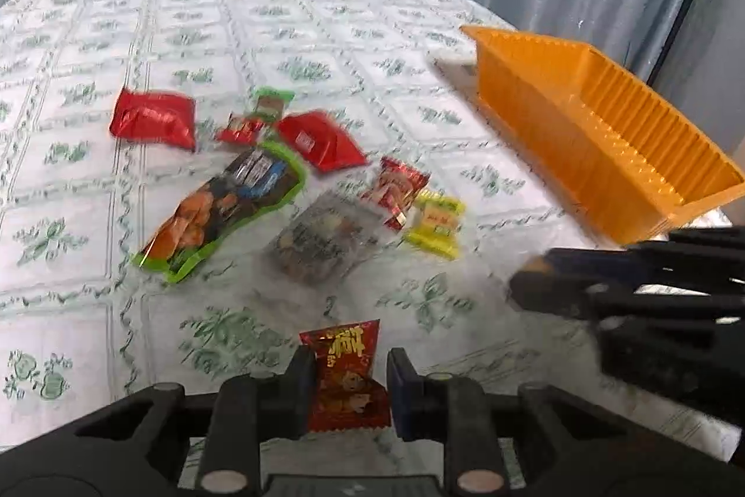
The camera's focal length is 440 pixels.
(1) Horizontally in the photo, is the path from the small red-and-white packet at (398, 190) to the long green-edged packet at (224, 212) to the right or to the left?
Solution: left
(2) Is the measured width of the yellow packet at (435, 226) above 0.64 inches? Write 1 for yes and 0 for no.
Solution: 1
(3) Would a person carrying the long green-edged packet at (224, 212) over to the green-and-white floral cloth at (70, 243) have to move it toward the right or the left side of the photo?
Solution: left
(4) In the picture, would the small red-and-white packet at (398, 190) be moved right or left to get to the puffy red pouch at (151, 119)?
Solution: left
(5) The flat red pouch at (320, 138) stays where it is. Does the puffy red pouch at (151, 119) need to be moved left or right to reach it?
Solution: right
(6) In image coordinates, must the yellow packet at (435, 226) move up or down to reach the puffy red pouch at (151, 119)?
Solution: up
(7) Pretend the robot grabs the long green-edged packet at (224, 212) and brings it to the yellow packet at (435, 226). Does the gripper carry it left or right in the frame?
Solution: right
(8) To get the flat red pouch at (320, 138) to the green-and-white floral cloth at (70, 243), which way does it have to go in the frame: down or up?
Solution: down
